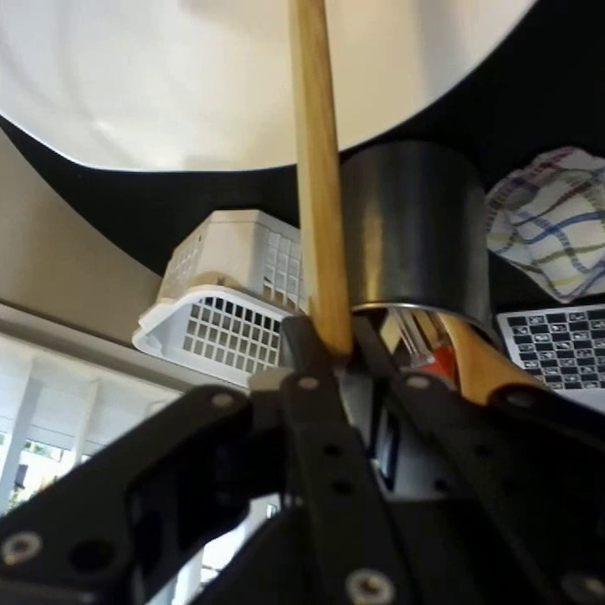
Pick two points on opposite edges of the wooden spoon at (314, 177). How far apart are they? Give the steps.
Actual span ≈ 1.1 cm
Endpoints: (298, 179), (339, 176)
Apparent span = √((339 - 298)² + (179 - 176)²) = 41 px
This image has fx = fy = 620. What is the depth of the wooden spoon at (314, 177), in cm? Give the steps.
Distance from the camera = focal length × actual span / apparent span = 620 × 1.1 / 41 = 16.6 cm
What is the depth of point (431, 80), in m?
0.251
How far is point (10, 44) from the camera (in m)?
0.306
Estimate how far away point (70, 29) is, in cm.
32.3
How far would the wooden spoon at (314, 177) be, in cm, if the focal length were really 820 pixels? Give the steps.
Distance from the camera = focal length × actual span / apparent span = 820 × 1.1 / 41 = 22.0 cm
